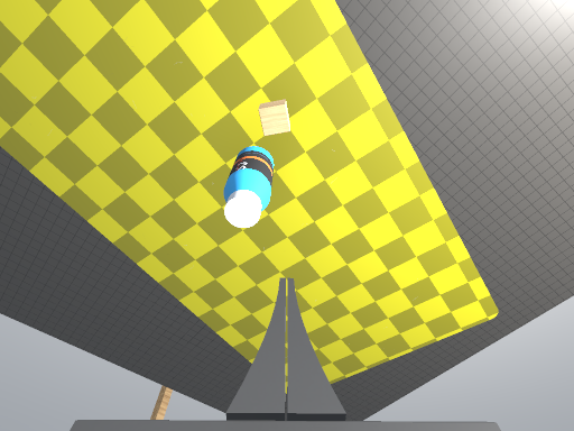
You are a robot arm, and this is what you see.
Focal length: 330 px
In this image, the depth of the bottle near <248, 186> is roughly 28 cm.
The block near <275, 117> has a depth from the camera of 32 cm.
The picture puts the spot at <100, 387> at a depth of 184 cm.
The distance between the lens and the spot at <353, 12> is 30 cm.
Between the spot at <555, 369> and the spot at <446, 120>, the one that comes first in depth is the spot at <446, 120>.
Relative to the camera, the spot at <175, 125> sits at a depth of 35 cm.
